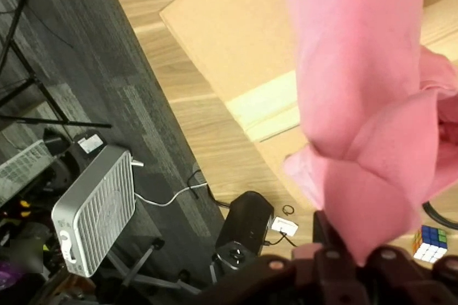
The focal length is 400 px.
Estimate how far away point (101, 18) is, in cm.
160.8
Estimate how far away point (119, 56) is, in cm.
170.4
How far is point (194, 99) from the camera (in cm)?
87.0
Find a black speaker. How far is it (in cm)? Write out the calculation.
Position in the image: (246, 225)
Edge pixels: (223, 224), (264, 239)
Apparent size = √((264 − 223)² + (239 − 224)²) = 44 px
True size ≈ 10.6 cm
Distance = focal length × true size ÷ apparent size = 400 × 10.6 ÷ 44 = 96.4 cm
